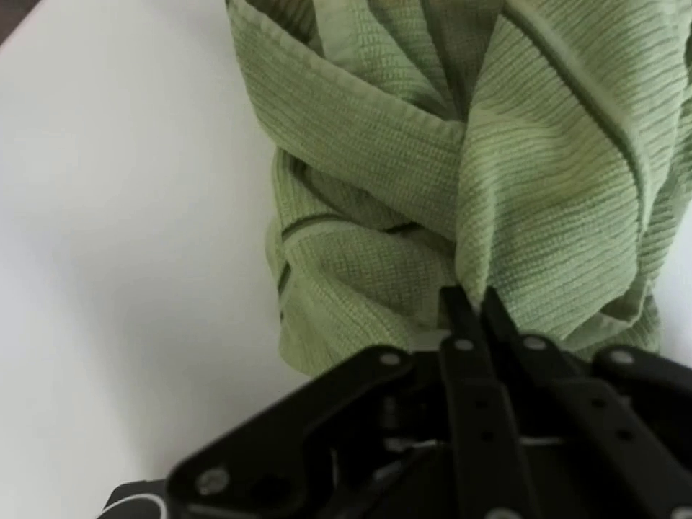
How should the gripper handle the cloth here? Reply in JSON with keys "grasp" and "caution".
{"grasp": "pinch a raised fold or an edge between the fingertips and lift slowly", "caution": "it's soft and bunched up, so expect it to unfold and hang down as it lifts"}
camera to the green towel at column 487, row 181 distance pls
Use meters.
Seen from the camera, the green towel at column 487, row 181 lies at a depth of 0.16 m.
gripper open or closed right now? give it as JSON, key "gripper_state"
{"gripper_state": "closed"}
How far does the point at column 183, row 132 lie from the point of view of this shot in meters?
The z-distance from the camera to the point at column 183, row 132 is 0.26 m.
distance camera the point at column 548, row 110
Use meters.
From the look of it, the point at column 548, row 110 is 0.17 m from the camera.
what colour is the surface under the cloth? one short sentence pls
The surface is white.
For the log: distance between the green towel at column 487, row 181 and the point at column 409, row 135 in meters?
The green towel at column 487, row 181 and the point at column 409, row 135 are 0.04 m apart.
